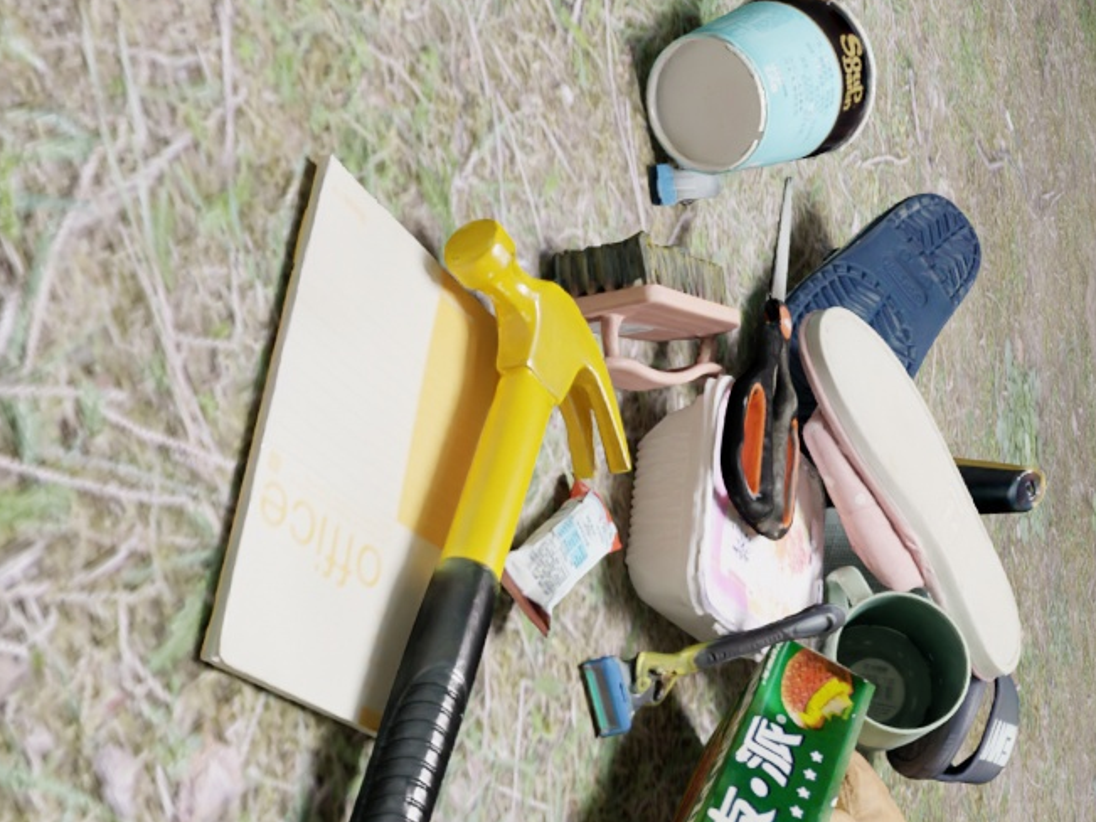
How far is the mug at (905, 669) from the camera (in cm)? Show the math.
Edge pixels: (860, 569), (860, 747)
Physical size across the line of sight: about 10.8 cm
Size in pixels = 747 - 569 = 178 px
Focal length: about 1540 px
Distance = focal length * physical size / size in pixels = 1540 * 10.8 / 178 = 93.4 cm
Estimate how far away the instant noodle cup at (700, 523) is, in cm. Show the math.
Edge pixels: (718, 377), (716, 638)
Physical size across the line of sight: about 14.8 cm
Size in pixels = sqrt((718 - 716)^2 + (638 - 377)^2) = 261 px
Distance = focal length * physical size / size in pixels = 1540 * 14.8 / 261 = 87.3 cm
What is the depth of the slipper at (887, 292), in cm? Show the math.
Edge pixels: (795, 378), (976, 232)
Physical size across the line of sight: about 15.9 cm
Size in pixels = sqrt((976 - 795)^2 + (378 - 232)^2) = 233 px
Distance = focal length * physical size / size in pixels = 1540 * 15.9 / 233 = 105.1 cm
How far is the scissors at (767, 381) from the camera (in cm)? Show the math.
Edge pixels: (785, 181), (772, 540)
Physical size across the line of sight: about 19.7 cm
Size in pixels = sqrt((785 - 772)^2 + (540 - 181)^2) = 359 px
Distance = focal length * physical size / size in pixels = 1540 * 19.7 / 359 = 84.5 cm
